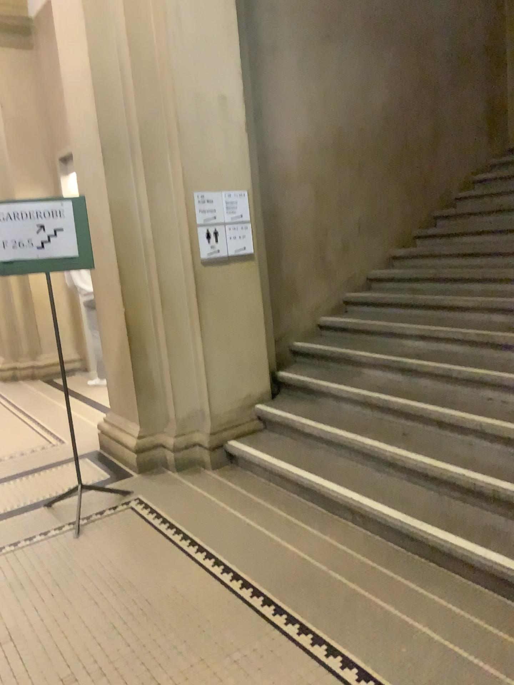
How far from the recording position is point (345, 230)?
4.98 meters

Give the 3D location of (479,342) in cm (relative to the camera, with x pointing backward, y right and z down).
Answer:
(-356, 138, 1)

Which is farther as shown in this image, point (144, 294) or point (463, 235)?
point (463, 235)

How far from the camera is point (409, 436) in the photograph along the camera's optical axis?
3188mm

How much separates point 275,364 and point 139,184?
169 cm

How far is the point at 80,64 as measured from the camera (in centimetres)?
351

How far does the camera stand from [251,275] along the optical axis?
13.4ft

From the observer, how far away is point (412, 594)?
2.34 m

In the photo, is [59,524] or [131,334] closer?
[59,524]

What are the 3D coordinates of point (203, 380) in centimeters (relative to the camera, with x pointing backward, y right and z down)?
(-391, -37, 27)

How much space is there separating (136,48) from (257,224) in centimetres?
139

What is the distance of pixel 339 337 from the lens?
4504 mm

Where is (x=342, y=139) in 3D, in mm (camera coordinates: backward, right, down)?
(-4840, 716, -1703)

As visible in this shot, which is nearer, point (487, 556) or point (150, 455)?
point (487, 556)

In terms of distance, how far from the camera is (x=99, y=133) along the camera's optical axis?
3627 millimetres

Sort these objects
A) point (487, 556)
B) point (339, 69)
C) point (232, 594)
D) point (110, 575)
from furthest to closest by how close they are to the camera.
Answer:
point (339, 69), point (110, 575), point (232, 594), point (487, 556)

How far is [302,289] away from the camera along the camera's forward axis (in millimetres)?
4691

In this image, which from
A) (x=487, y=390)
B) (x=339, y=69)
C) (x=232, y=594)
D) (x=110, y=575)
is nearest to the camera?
(x=232, y=594)

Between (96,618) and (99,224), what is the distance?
2.41 meters

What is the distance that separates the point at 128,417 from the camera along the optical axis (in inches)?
159

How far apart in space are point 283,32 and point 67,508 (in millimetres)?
3728

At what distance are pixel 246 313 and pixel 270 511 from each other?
146cm

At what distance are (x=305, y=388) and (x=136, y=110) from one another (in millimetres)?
2164
